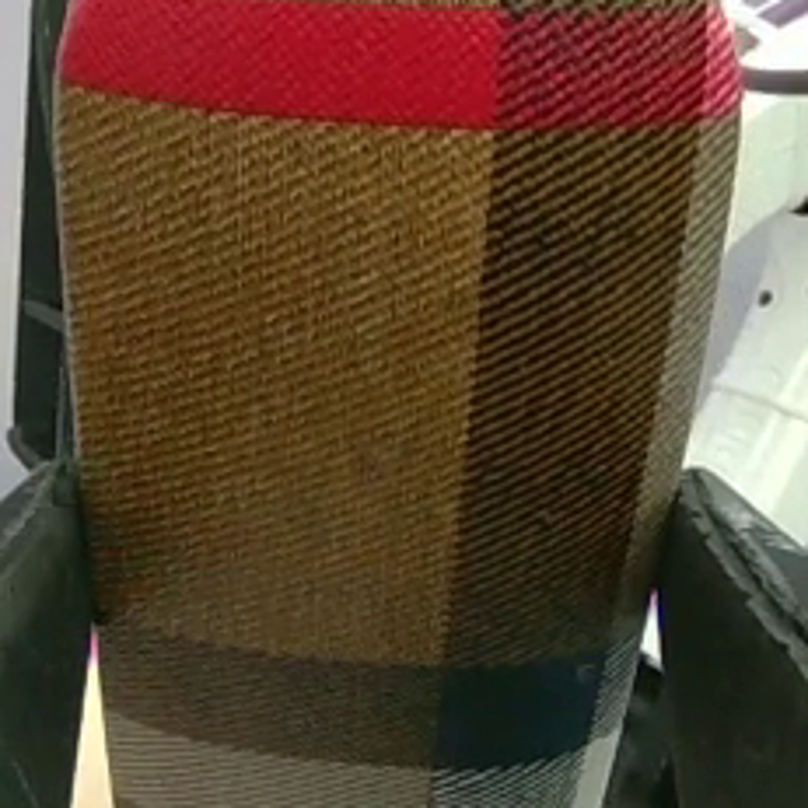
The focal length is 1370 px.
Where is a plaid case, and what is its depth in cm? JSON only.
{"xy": [400, 117], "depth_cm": 11.4}
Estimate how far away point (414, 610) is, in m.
0.131
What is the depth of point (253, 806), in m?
0.143
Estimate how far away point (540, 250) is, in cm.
11.8
